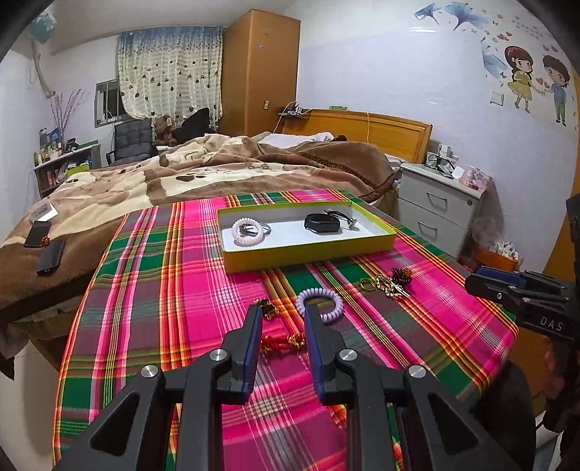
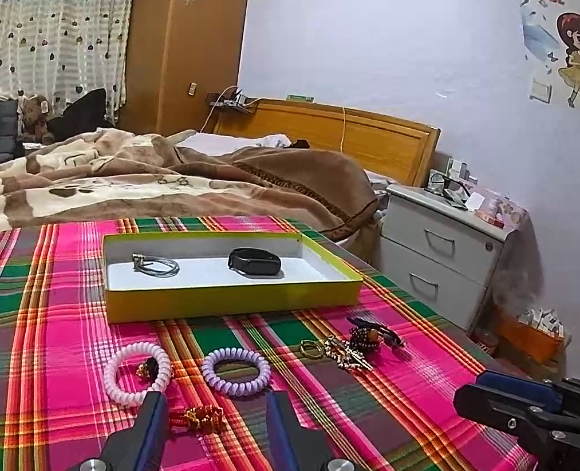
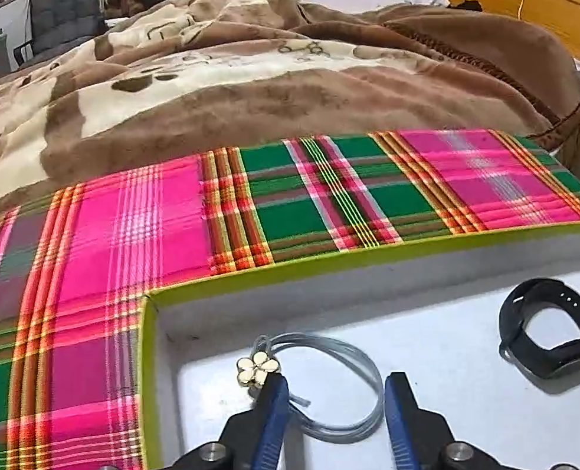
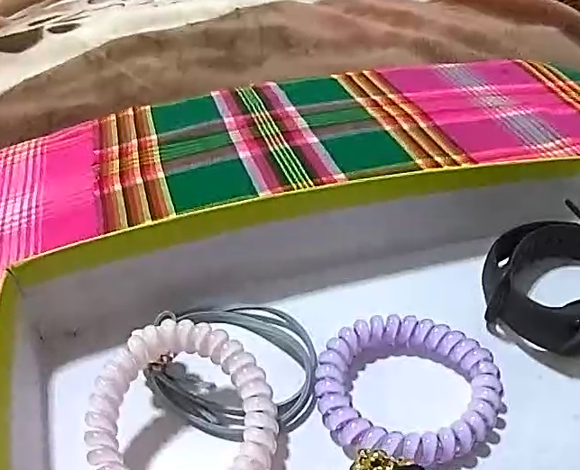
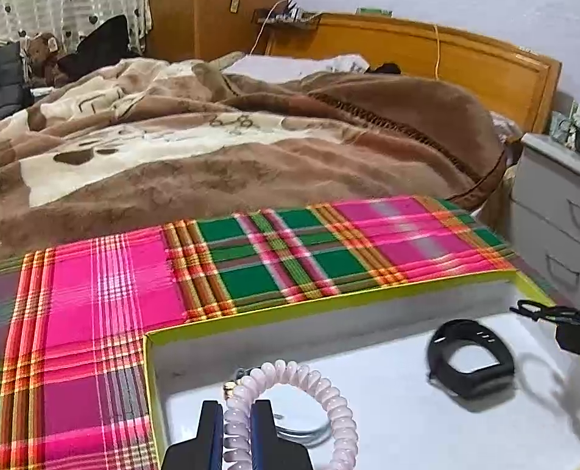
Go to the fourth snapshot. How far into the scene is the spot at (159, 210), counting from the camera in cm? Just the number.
23.6
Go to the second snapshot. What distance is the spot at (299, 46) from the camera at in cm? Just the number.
189.6
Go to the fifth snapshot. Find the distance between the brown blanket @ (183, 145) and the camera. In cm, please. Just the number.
68.6
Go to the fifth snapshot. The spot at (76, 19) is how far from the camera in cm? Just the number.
186.1
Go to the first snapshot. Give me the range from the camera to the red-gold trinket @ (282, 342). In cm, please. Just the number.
19.8
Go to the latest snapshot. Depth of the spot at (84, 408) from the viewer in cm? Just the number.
15.8
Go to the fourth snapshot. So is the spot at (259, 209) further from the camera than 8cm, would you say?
yes
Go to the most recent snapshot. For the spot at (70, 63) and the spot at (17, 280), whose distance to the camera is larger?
spot at (70, 63)
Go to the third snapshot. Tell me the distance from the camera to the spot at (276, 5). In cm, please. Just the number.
103.2
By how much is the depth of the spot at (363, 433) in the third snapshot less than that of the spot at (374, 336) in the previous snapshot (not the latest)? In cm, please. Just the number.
4.3
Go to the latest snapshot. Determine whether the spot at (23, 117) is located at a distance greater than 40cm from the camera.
yes
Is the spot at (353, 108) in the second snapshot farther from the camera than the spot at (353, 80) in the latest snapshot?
yes
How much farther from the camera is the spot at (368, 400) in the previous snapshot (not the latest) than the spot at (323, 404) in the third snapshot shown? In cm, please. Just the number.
2.1
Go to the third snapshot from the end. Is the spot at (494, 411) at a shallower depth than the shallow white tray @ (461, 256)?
yes
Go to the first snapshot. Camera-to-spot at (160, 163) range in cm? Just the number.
112.3
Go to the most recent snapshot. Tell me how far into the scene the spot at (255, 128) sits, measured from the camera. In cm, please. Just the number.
86.3
